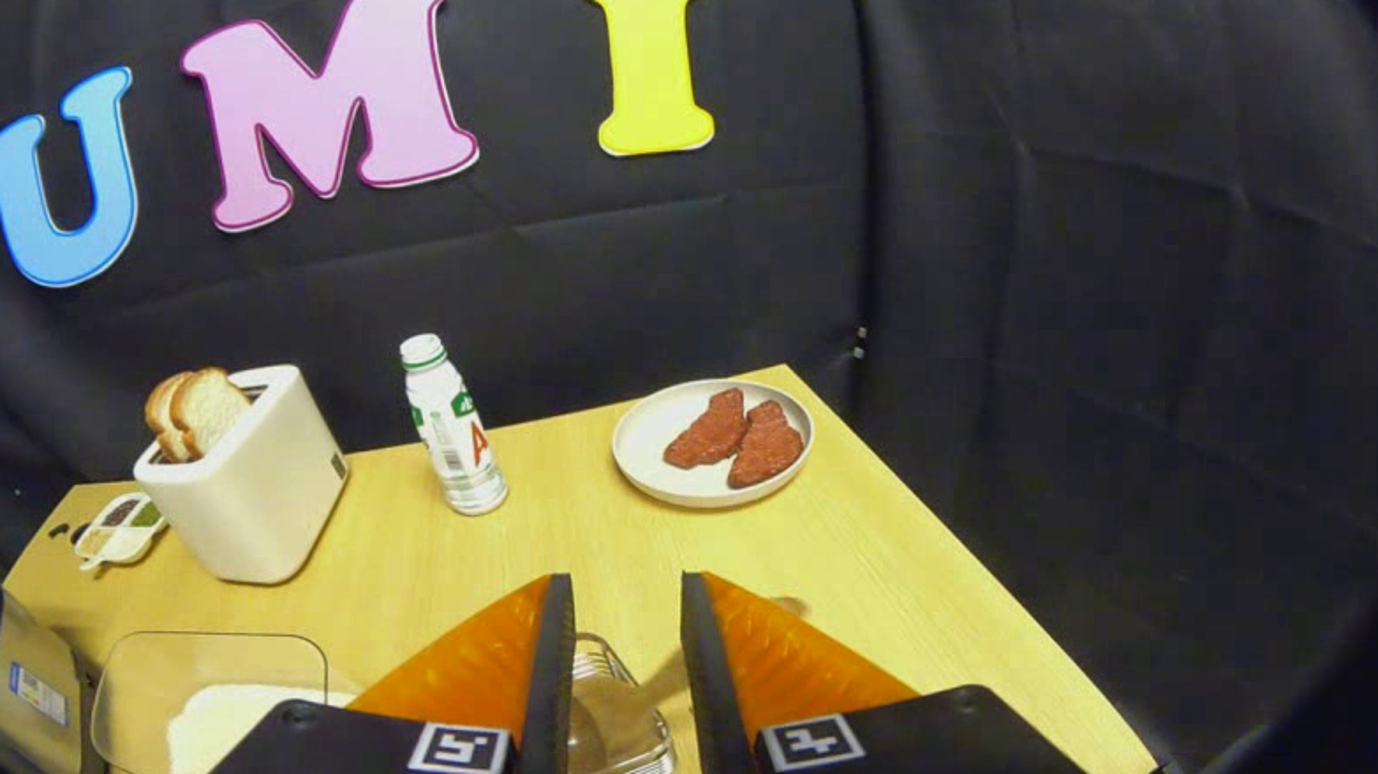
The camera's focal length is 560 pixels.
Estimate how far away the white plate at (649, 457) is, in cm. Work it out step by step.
True size ≈ 20.5 cm
Opposite edges: (612, 451), (813, 437)
Apparent size = √((813 − 612)² + (451 − 437)²) = 201 px
Depth = focal length × true size / apparent size = 560 × 20.5 / 201 = 57.1 cm
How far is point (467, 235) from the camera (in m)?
0.683
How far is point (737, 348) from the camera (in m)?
0.852
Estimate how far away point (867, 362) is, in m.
0.887
